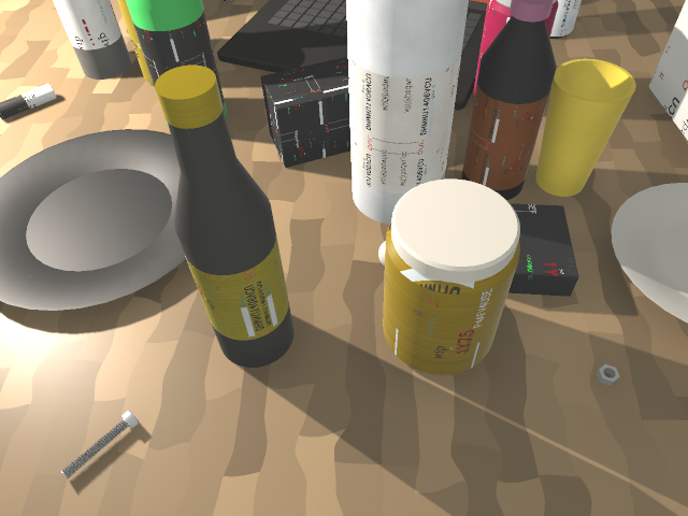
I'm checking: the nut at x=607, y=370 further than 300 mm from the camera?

Yes

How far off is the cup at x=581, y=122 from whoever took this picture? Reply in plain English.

The camera's distance to the cup at x=581, y=122 comes out to 471 mm.

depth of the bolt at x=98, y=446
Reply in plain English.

Looking through the camera, the bolt at x=98, y=446 is about 391 mm away.

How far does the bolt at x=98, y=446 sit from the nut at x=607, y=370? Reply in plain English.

The direct distance between the nut at x=607, y=370 and the bolt at x=98, y=446 works out to 371 mm.

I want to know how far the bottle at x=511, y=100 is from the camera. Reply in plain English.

The camera's distance to the bottle at x=511, y=100 comes out to 457 mm.

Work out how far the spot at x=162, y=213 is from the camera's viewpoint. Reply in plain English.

The estimated depth of the spot at x=162, y=213 from the camera is 542 mm.

